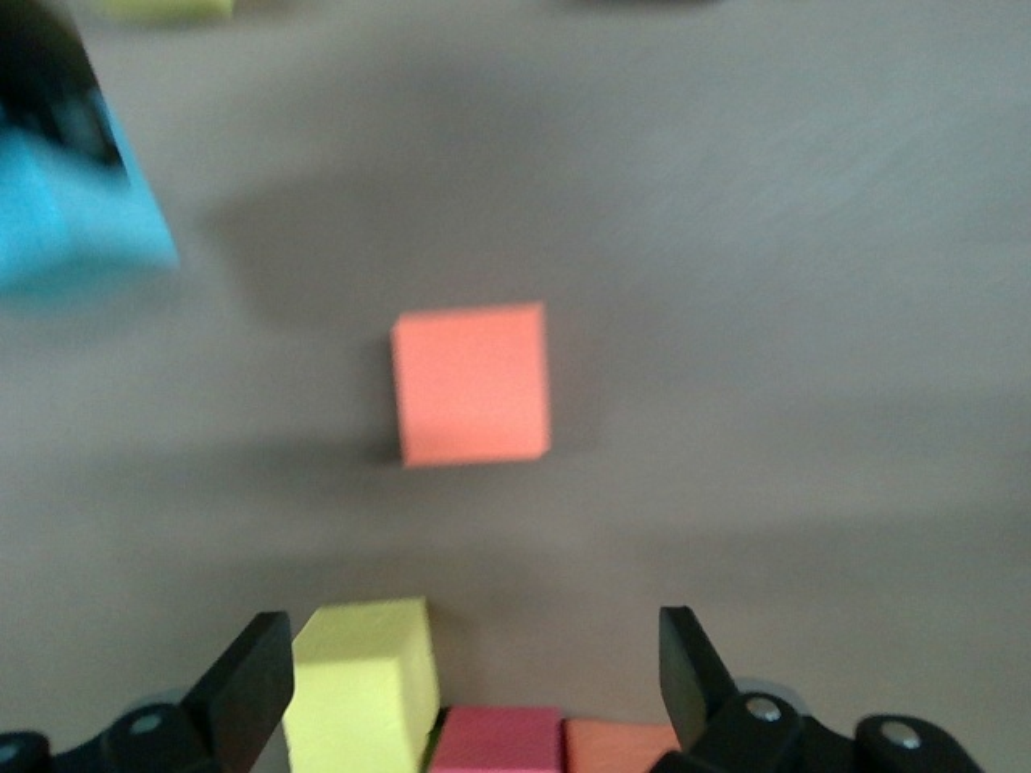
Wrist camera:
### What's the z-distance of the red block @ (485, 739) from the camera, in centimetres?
31.0 cm.

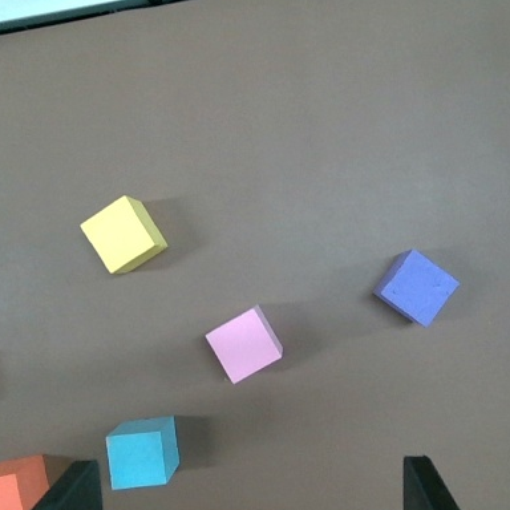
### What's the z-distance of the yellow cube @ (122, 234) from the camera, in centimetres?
54.6 cm.

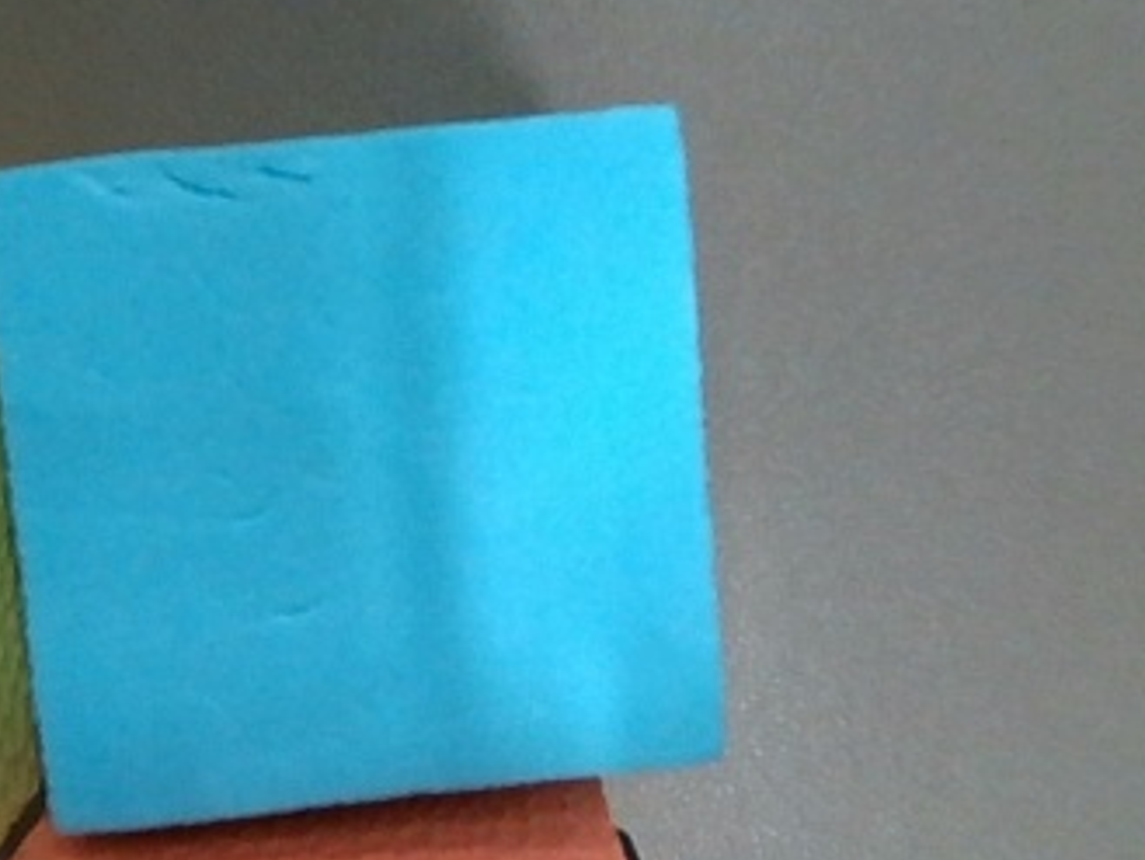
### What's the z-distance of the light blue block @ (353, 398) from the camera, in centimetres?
11.7 cm.

